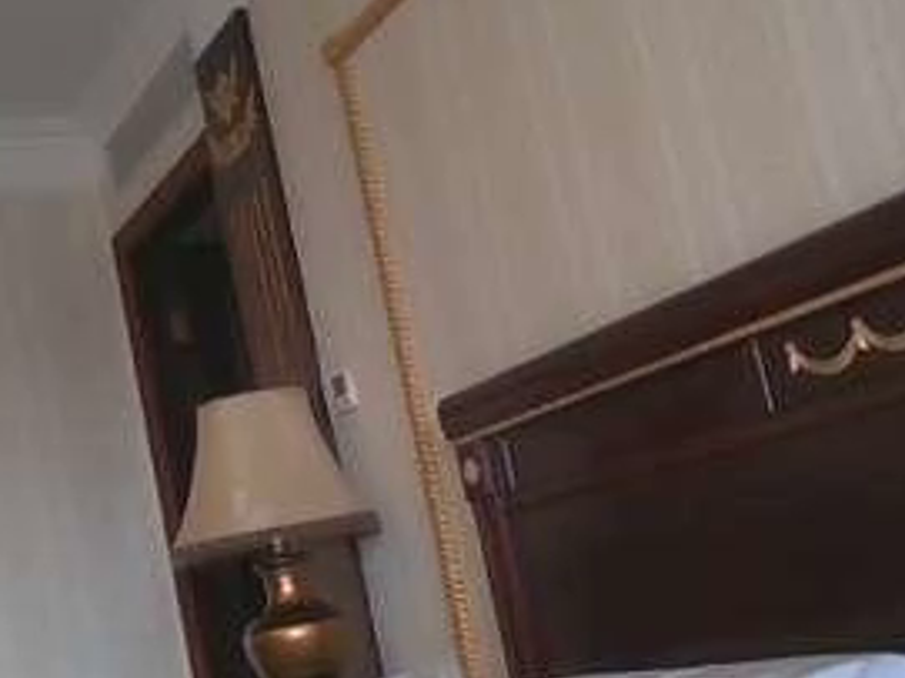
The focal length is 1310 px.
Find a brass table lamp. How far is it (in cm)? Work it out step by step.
Location: (272, 499)
Edges: (203, 408), (346, 665)
Span in pixels = sqrt((346 - 203)^2 + (665 - 408)^2) = 294 px
Actual span: about 61.0 cm
Distance from the camera = focal length * actual span / span in pixels = 1310 * 61.0 / 294 = 271.8 cm
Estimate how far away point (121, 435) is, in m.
4.024
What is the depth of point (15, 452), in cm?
387.0
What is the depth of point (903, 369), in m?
1.524
